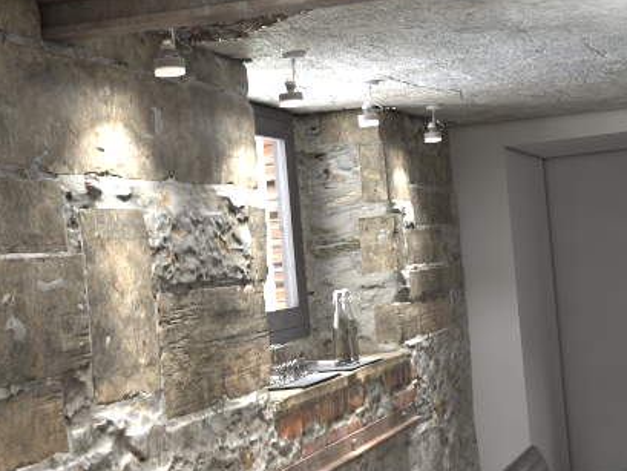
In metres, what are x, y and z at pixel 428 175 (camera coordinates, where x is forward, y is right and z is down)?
(6.66, 0.57, -0.29)

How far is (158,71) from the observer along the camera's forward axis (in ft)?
11.1

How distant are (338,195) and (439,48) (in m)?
1.67

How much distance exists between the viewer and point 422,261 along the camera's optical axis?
6380mm

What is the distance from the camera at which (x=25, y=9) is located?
3104 mm

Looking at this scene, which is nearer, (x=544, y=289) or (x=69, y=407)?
(x=69, y=407)

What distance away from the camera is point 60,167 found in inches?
126

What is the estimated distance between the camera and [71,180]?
3.24 meters

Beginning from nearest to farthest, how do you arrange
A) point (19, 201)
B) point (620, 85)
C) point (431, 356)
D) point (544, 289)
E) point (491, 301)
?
point (19, 201) → point (620, 85) → point (431, 356) → point (491, 301) → point (544, 289)

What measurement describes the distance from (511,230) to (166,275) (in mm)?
3771

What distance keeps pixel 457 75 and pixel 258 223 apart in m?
1.24

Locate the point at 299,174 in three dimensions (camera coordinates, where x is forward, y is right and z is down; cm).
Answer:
(597, -6, -27)

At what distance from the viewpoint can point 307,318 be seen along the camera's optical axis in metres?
5.86

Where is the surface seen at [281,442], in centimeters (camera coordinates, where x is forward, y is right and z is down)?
(435, -10, 66)

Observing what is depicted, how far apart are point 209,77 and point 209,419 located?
39.9 inches

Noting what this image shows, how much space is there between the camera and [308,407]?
4.64m

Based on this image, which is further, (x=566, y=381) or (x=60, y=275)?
(x=566, y=381)

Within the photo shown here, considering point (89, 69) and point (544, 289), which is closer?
point (89, 69)

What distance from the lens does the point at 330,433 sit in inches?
190

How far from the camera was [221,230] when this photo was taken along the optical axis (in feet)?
13.3

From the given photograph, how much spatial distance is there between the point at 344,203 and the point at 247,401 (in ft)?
6.56

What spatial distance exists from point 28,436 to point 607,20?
2.18 m

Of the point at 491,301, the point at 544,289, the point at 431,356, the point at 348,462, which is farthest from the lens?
the point at 544,289
